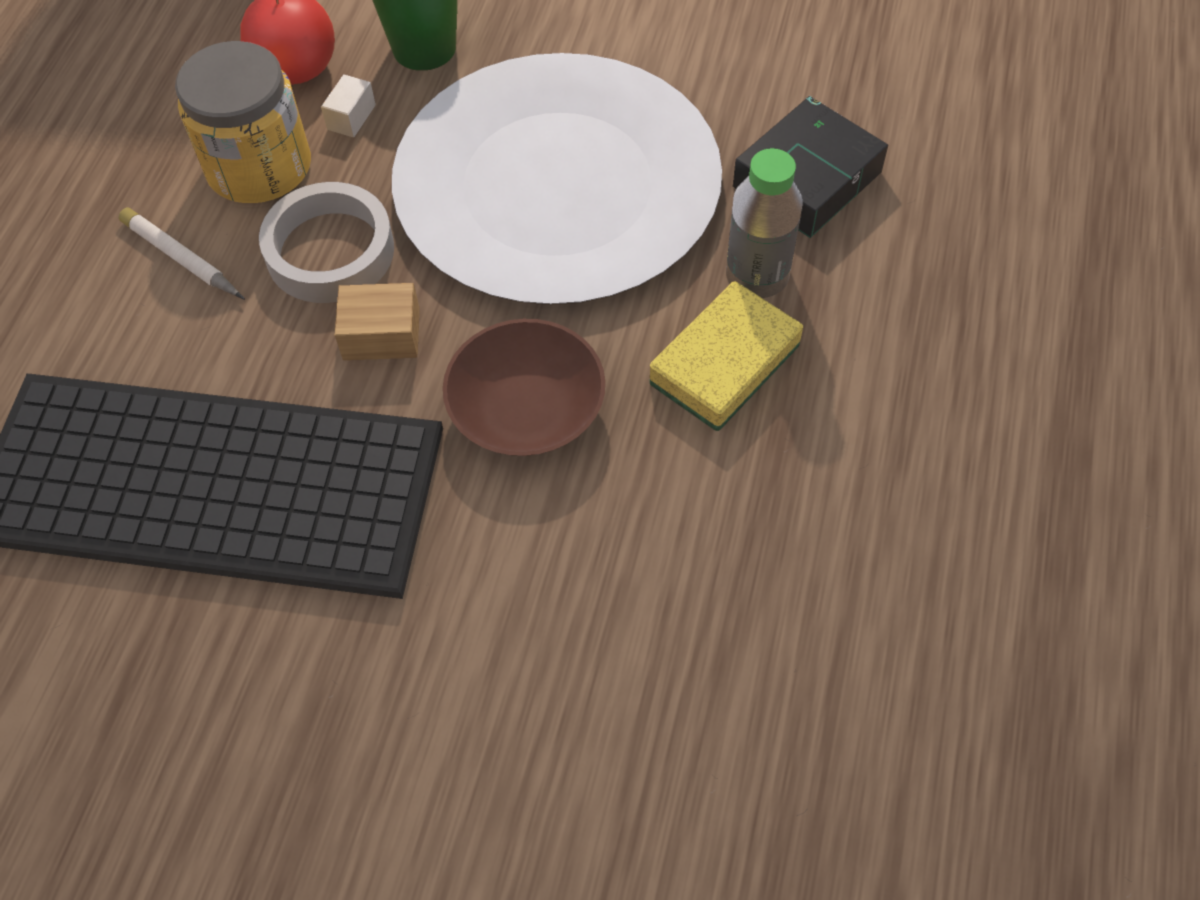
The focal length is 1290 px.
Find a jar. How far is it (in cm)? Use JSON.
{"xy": [243, 121], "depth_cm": 93.6}
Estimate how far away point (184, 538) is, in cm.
84.5
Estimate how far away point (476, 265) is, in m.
0.960
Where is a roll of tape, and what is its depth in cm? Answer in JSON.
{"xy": [312, 207], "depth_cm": 99.4}
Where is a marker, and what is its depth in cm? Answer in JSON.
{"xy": [176, 251], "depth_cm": 97.2}
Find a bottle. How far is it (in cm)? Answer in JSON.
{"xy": [764, 224], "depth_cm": 88.7}
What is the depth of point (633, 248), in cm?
97.0
